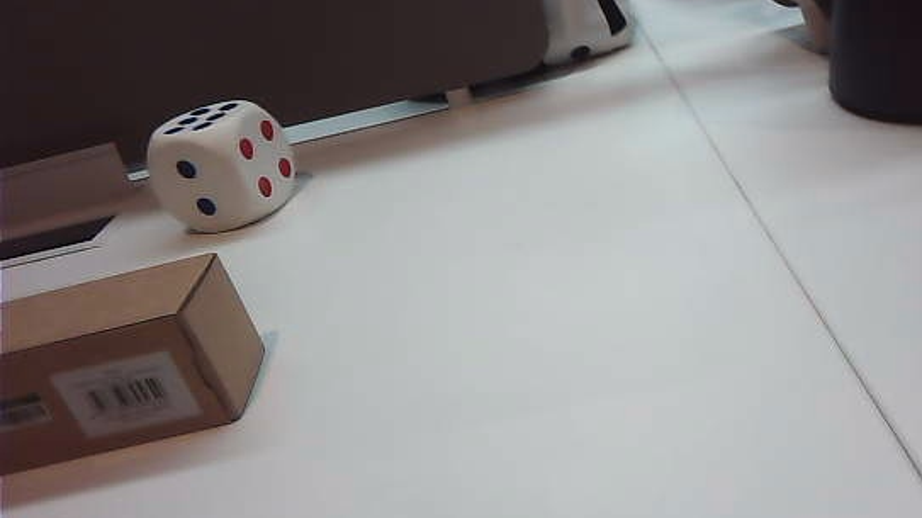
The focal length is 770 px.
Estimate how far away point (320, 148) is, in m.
0.75
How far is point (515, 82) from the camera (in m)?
0.80
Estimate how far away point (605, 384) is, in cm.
35.6
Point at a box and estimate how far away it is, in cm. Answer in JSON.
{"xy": [141, 355], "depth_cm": 37.0}
